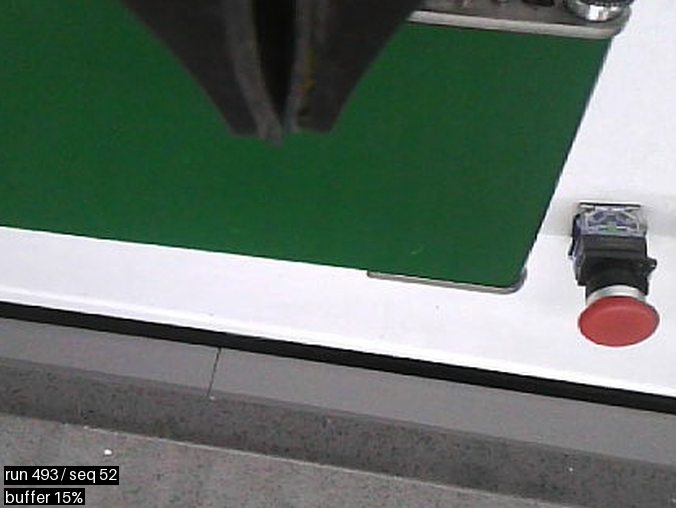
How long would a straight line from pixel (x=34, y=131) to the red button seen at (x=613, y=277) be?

It comes to 11.8 in.

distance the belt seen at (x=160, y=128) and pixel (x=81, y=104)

Somewhere around 1.4 in.

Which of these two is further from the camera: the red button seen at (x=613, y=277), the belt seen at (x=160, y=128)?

The farther one is the red button.

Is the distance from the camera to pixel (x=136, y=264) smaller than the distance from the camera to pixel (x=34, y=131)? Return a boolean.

False

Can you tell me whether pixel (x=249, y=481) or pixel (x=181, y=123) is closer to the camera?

Pixel (x=181, y=123) is closer.

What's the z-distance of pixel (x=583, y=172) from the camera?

It's roughly 17.5 in from the lens.

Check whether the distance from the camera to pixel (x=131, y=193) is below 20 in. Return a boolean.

True

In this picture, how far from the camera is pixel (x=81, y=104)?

Looks like 13.8 in.

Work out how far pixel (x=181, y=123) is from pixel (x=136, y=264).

Estimated: 8.5 in.

